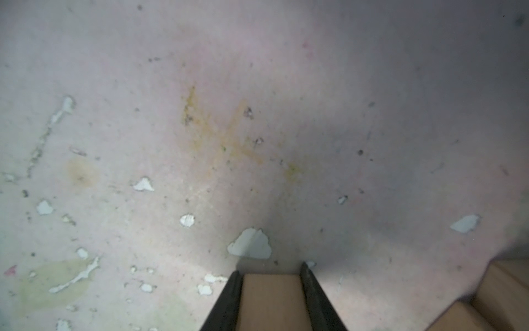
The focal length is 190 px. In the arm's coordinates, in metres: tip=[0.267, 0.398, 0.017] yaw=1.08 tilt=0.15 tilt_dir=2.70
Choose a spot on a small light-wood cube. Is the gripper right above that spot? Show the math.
Small light-wood cube: pixel (272, 303)
Going straight down, the gripper lands at: (267, 276)
Error right in the picture ≈ 0.002 m
Error up in the picture ≈ 0.005 m (measured parallel to the ground, though from here the point appears below the landing spot)
Picture right, in the arm's axes = (cos(yaw), sin(yaw)) = (cos(1.08), sin(1.08)) = (0.471, 0.882)
Picture up, in the arm's axes = (-sin(yaw), cos(yaw)) = (-0.882, 0.471)
Move = error right × picture right + error up × picture up = 0.002 × (0.471, 0.882) + 0.005 × (-0.882, 0.471) = (-0.003, 0.004) m
Target = tip + move = (0.267, 0.398) + (-0.003, 0.004) = (0.264, 0.402) m
Distance to move = √((-0.003)² + 0.004²) = 0.005 m
Lined up (within 0.02 m)? 0.005 < 0.02, so yes
